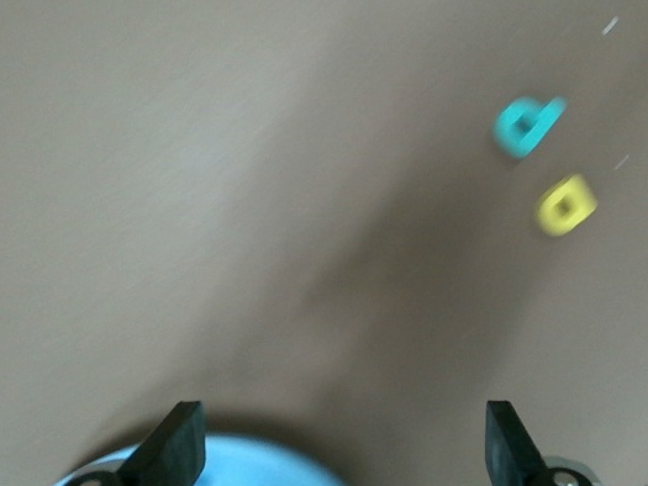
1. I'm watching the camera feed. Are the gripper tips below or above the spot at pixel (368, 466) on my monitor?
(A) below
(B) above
(B) above
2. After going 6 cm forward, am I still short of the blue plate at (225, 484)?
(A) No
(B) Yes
(B) Yes
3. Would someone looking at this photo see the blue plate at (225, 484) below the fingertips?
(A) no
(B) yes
(B) yes
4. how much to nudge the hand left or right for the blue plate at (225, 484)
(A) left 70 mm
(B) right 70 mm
(A) left 70 mm
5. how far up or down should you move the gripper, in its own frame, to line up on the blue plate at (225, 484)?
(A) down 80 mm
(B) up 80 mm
(A) down 80 mm
